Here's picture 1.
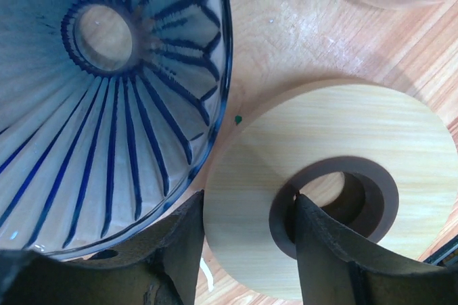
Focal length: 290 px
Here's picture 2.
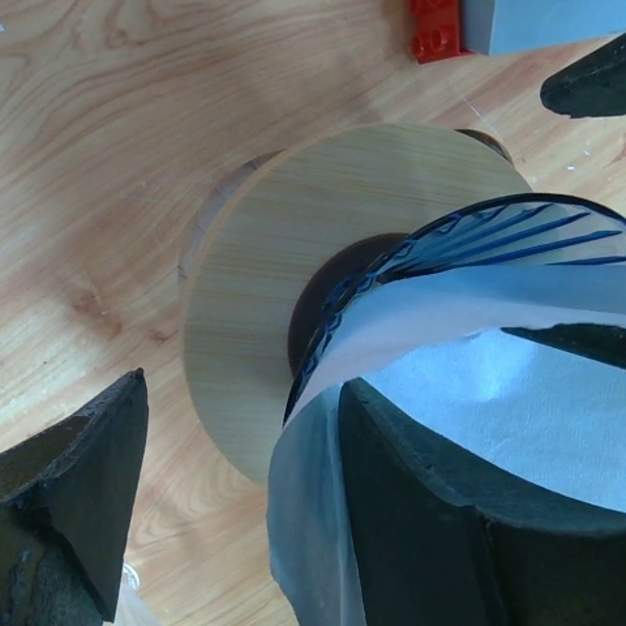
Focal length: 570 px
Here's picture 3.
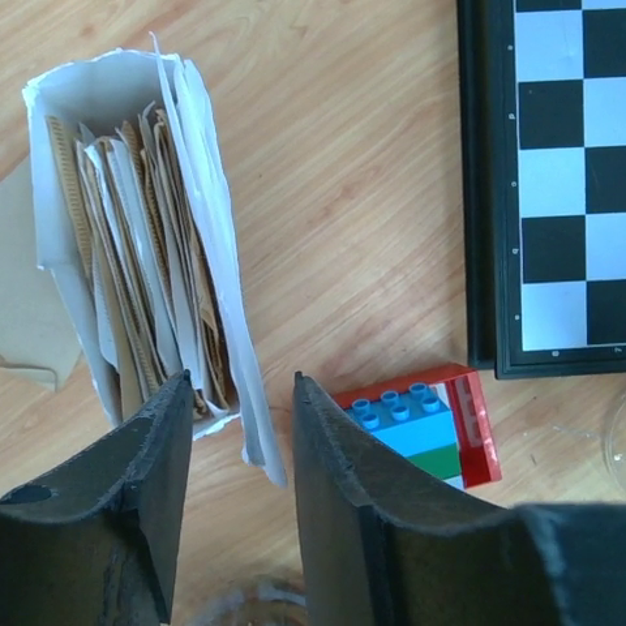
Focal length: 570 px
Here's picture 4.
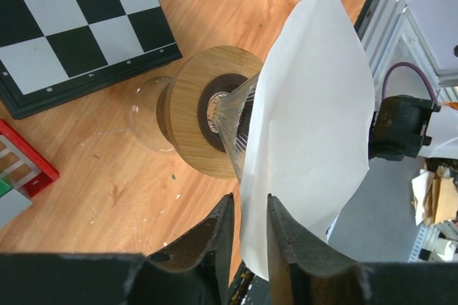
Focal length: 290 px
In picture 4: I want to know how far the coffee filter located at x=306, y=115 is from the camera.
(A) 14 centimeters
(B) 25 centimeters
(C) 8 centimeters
(A) 14 centimeters
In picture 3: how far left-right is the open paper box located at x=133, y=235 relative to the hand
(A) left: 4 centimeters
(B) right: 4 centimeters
(A) left: 4 centimeters
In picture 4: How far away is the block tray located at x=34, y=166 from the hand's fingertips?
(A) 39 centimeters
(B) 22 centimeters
(B) 22 centimeters
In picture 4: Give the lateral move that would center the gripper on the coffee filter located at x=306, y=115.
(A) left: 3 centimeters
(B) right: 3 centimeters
(B) right: 3 centimeters
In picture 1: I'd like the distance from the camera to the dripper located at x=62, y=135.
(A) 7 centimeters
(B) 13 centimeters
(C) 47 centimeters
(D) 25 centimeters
(B) 13 centimeters
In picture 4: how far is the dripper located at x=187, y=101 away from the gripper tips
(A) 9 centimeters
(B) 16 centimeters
(A) 9 centimeters
